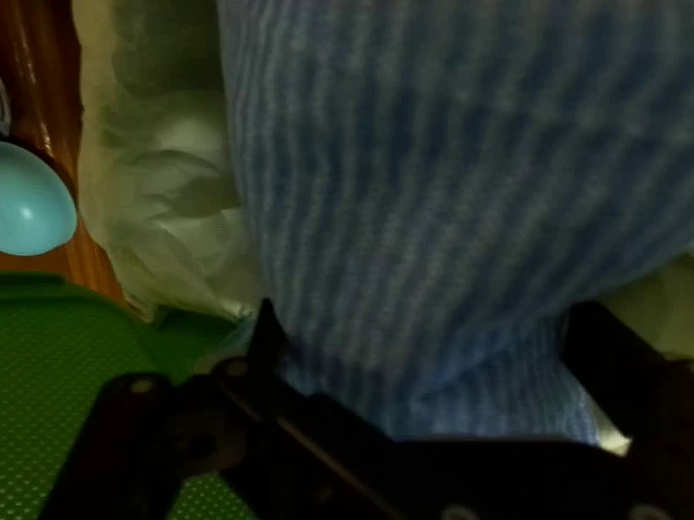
- Tell me the distance from the camera to the striped cloth at (421, 180). (in cm) Round it.
- 12 centimeters.
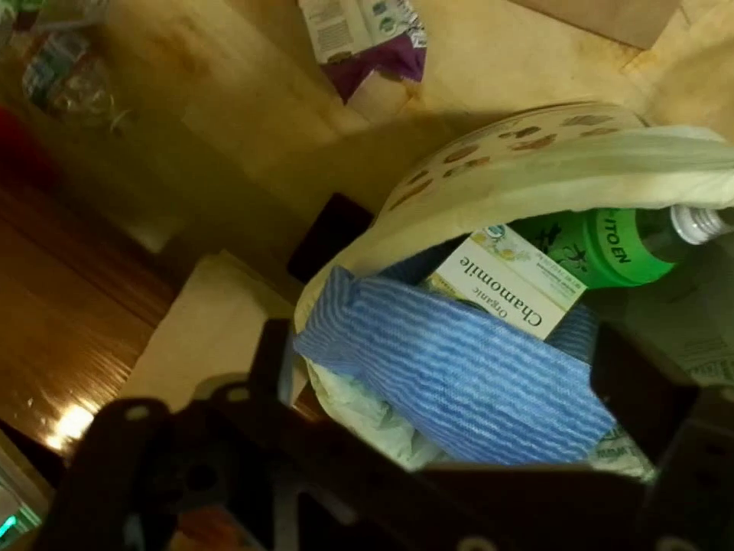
- Tell me the distance from the camera to the green bottle at (621, 249). (in cm) Round it.
- 34 centimeters.
